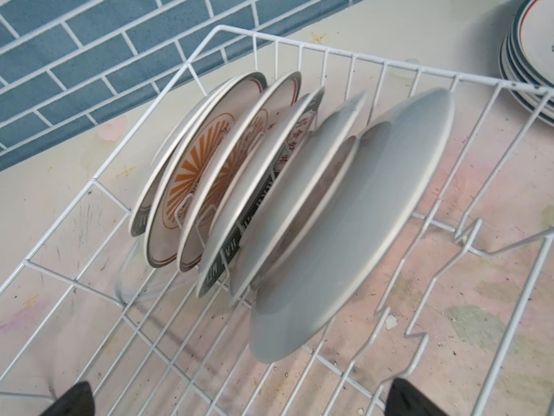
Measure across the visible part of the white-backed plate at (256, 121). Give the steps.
True span ≈ 13.6 cm
Edges: (177, 255), (285, 75)
Apparent span = sqrt((285 - 177)^2 + (255 - 75)^2) = 210 px
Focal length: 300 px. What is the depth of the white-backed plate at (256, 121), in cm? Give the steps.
Distance = focal length * true span / apparent span = 300 * 13.6 / 210 = 19.4 cm
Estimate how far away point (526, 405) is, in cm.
21.6
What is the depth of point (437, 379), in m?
0.236
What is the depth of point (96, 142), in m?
0.474
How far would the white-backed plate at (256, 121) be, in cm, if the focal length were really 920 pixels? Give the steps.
Distance = focal length * true span / apparent span = 920 * 13.6 / 210 = 59.6 cm
